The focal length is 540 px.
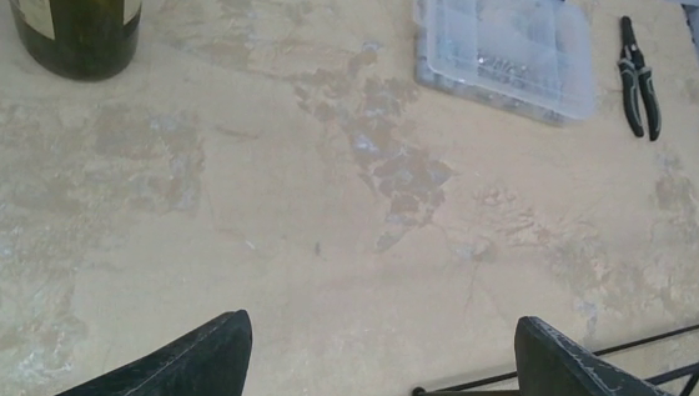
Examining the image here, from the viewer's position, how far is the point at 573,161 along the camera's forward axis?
585 millimetres

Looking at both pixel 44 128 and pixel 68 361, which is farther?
pixel 44 128

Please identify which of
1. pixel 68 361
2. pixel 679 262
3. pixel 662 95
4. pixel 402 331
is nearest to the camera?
pixel 68 361

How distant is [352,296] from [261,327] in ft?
0.254

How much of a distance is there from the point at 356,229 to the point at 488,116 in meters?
0.203

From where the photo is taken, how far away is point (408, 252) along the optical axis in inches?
18.46

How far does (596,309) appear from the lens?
535mm

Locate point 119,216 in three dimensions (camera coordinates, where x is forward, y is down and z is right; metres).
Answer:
(0.392, 0.014, -0.158)

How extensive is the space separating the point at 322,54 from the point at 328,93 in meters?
0.038

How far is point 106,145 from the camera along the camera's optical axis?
0.404 metres

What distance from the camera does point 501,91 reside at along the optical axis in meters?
0.527

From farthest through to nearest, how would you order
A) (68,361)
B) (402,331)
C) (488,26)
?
(488,26)
(402,331)
(68,361)

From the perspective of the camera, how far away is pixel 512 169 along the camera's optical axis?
54.5cm

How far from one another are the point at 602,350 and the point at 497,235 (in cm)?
16.8

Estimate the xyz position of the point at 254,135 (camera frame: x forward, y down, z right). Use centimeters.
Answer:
(44.8, -4.9, -7.5)

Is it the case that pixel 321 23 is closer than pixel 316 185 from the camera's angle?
No

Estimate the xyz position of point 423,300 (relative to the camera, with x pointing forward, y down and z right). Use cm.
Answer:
(46.1, 8.9, 6.5)

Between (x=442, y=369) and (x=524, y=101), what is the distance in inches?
11.09

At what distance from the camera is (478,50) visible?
530 millimetres

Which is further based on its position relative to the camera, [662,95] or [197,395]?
[662,95]

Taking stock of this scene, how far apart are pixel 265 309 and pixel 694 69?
0.711 m

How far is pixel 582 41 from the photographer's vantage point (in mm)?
589

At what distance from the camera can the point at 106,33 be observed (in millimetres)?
366
